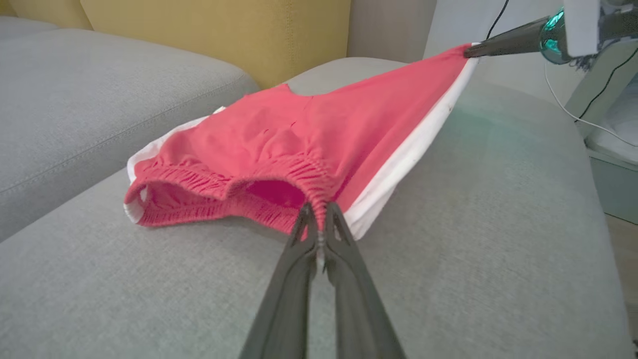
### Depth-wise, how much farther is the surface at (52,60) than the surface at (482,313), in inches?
about 15.8 inches

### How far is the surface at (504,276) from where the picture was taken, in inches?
about 7.0 inches

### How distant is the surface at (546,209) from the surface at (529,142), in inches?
about 4.8 inches

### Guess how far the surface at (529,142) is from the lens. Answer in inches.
about 12.1 inches

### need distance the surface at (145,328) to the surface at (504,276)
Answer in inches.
about 9.7 inches

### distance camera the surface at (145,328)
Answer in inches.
about 5.6 inches

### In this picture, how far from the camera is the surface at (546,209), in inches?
about 9.1 inches

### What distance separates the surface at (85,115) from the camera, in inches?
about 15.1 inches

